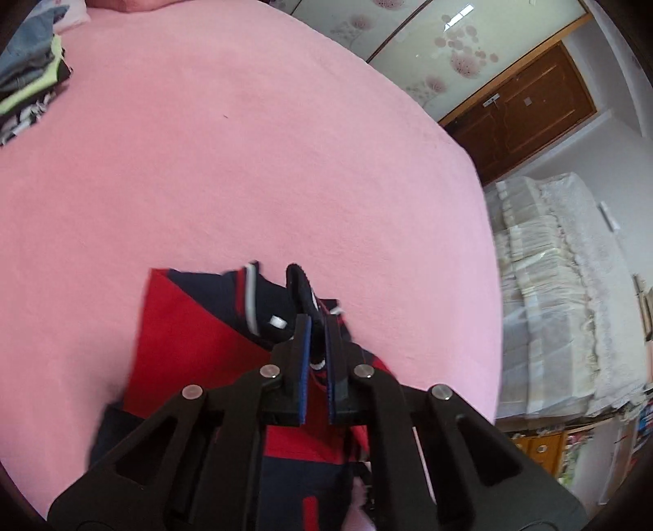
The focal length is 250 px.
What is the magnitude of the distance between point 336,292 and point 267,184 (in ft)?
0.55

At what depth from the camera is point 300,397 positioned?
0.07 meters

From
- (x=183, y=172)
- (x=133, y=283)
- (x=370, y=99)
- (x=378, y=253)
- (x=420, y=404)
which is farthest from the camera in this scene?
(x=370, y=99)

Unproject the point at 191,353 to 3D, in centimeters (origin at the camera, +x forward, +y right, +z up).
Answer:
(19.6, -11.6, -8.1)

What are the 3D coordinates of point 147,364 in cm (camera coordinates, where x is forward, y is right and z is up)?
(16.9, -15.2, -8.9)

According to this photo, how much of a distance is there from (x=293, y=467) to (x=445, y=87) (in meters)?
2.03

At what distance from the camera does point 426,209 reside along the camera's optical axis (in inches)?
20.91

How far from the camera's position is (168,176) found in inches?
9.81

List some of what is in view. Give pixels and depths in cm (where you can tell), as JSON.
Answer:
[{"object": "collar", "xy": [253, 302], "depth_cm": 24.3}, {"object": "white-covered sofa", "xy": [563, 286]}, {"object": "brown door", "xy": [531, 110]}]

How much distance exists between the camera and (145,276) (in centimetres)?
19.9

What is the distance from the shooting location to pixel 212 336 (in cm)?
21.2

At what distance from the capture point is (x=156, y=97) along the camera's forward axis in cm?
28.0

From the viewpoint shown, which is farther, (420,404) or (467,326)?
(467,326)

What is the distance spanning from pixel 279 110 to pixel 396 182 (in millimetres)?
282

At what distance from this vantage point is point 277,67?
1.601ft

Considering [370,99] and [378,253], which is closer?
[378,253]

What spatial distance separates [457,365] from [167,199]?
526 millimetres

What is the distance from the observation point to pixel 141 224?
0.21 m
